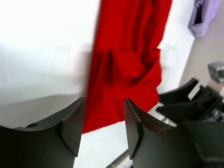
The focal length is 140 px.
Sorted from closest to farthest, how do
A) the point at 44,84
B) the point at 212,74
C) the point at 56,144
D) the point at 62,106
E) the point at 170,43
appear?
1. the point at 56,144
2. the point at 44,84
3. the point at 62,106
4. the point at 212,74
5. the point at 170,43

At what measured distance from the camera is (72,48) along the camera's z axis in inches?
6.28

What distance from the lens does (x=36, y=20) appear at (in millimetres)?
122

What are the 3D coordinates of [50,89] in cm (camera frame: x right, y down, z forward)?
(-6.7, 0.5, 15.5)

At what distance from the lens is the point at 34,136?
50 millimetres

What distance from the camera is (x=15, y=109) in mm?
134

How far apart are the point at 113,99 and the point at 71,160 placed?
0.483 feet

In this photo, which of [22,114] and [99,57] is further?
[99,57]

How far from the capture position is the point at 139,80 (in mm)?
223

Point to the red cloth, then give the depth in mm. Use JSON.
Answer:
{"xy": [126, 63], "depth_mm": 203}

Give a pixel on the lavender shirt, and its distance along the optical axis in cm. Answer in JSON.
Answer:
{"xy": [203, 14], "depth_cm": 47.7}

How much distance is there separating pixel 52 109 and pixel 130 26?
0.169 meters

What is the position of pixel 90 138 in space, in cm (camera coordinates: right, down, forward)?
(-3.4, 9.6, 24.9)

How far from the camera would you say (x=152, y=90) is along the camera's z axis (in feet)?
0.974

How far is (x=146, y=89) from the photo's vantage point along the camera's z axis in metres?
0.281

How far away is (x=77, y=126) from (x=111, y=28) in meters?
0.137

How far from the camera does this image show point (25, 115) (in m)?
0.143

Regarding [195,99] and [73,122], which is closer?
[73,122]

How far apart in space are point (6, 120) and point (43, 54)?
7.2 centimetres
